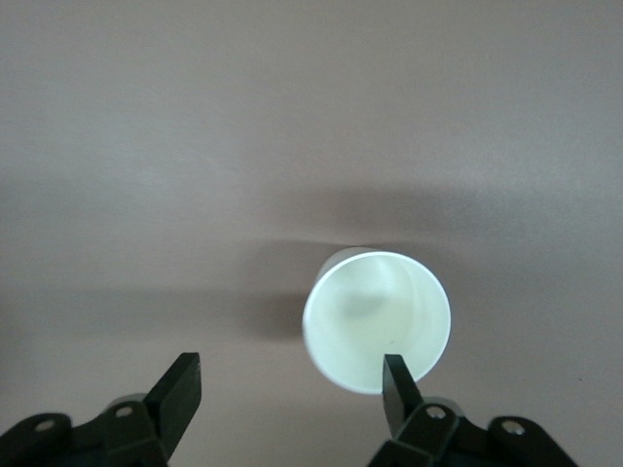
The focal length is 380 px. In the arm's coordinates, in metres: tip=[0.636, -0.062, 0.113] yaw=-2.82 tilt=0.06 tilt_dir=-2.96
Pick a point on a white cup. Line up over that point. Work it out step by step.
White cup: pixel (377, 304)
Going straight down, the gripper lands at: (291, 306)
Error right in the image ≈ 0.064 m
Error up in the image ≈ 0.000 m
Image right, in the arm's axes = (cos(yaw), sin(yaw)) = (cos(-2.82), sin(-2.82)) = (-0.949, -0.316)
Image up, in the arm's axes = (-sin(yaw), cos(yaw)) = (0.316, -0.949)
Move = error right × image right + error up × image up = 0.064 × (-0.949, -0.316) + 0.000 × (0.316, -0.949) = (-0.061, -0.020) m
Goal = tip + move = (0.636, -0.062) + (-0.061, -0.020) = (0.575, -0.082) m
Distance to move = √((-0.061)² + (-0.020)²) = 0.064 m
Lined up before moving (within 0.02 m)? 0.064 ≥ 0.02, so no
